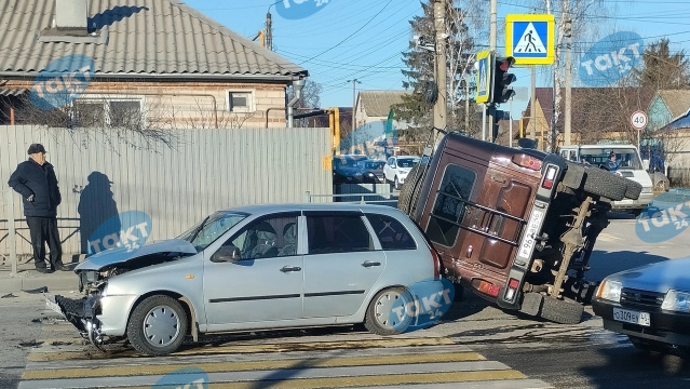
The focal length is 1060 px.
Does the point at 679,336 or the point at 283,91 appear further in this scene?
the point at 283,91

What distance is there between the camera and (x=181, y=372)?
32.4 ft

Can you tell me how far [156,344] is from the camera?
35.2ft

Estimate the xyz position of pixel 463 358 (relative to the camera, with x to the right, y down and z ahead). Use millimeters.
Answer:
(1195, 1648, 10581)

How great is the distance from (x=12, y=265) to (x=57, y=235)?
0.94 m

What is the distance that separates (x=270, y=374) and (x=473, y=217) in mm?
3714

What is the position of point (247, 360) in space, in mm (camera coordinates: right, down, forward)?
(-949, 1630, 10490)

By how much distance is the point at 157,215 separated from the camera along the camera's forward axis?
1954cm

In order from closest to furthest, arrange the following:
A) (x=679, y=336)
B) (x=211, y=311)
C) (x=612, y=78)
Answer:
1. (x=679, y=336)
2. (x=211, y=311)
3. (x=612, y=78)

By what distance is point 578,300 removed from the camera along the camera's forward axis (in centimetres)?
1252

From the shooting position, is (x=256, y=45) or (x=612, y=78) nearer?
(x=256, y=45)

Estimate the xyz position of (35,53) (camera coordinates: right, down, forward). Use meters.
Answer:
(-6.83, -3.09, 24.65)

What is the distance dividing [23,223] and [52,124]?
1817 millimetres

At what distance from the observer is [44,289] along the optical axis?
15837 millimetres

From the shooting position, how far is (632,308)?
9.66 meters

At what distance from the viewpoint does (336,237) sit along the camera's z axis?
11667 mm

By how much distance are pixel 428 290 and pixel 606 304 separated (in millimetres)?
2508

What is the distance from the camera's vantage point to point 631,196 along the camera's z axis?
11910 millimetres

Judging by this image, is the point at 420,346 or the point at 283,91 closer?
the point at 420,346

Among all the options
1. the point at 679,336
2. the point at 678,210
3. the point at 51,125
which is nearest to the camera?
the point at 679,336

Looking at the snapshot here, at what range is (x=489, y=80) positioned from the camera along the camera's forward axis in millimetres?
15933

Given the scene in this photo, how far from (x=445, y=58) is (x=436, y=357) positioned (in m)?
10.6

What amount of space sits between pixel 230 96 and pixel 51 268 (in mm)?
8802
